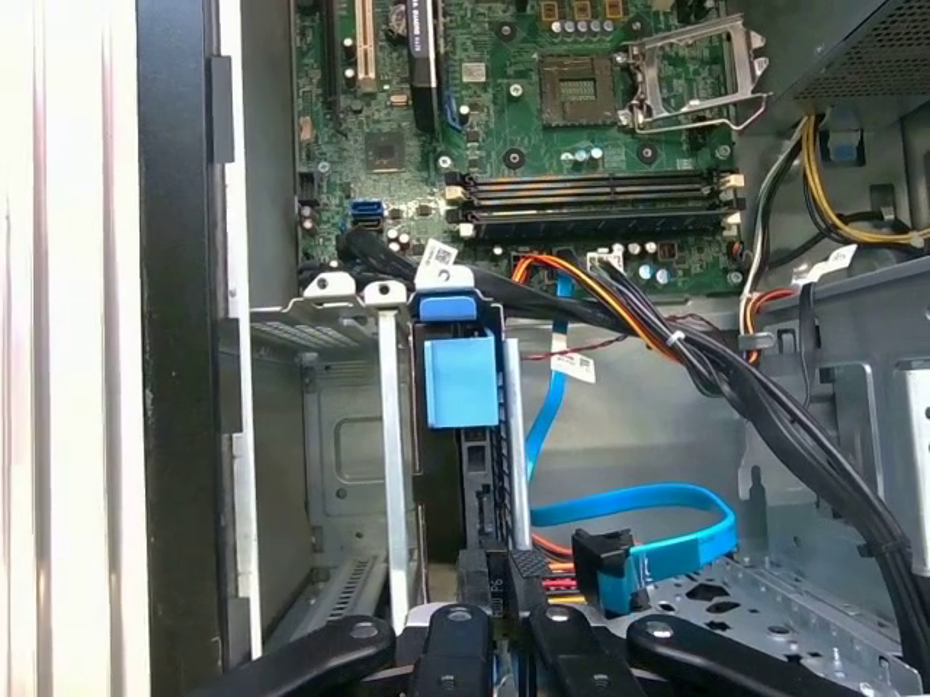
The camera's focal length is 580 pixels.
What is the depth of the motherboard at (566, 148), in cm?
32.3
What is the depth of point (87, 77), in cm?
33.5
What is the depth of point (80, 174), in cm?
33.0
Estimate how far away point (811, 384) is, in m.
0.25
